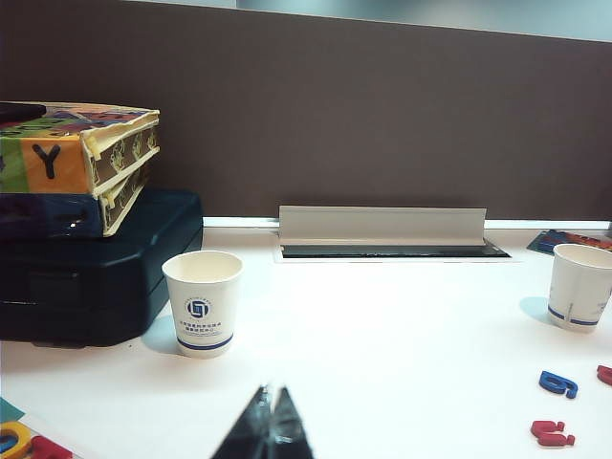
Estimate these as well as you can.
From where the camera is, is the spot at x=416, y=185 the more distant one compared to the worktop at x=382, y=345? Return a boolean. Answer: True
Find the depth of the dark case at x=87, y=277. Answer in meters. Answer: About 0.398 m
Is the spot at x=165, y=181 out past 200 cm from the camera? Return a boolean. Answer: False
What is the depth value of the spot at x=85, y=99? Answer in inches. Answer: About 25.3 in
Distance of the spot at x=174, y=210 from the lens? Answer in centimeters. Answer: About 54.3 cm
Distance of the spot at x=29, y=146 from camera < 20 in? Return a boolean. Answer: True
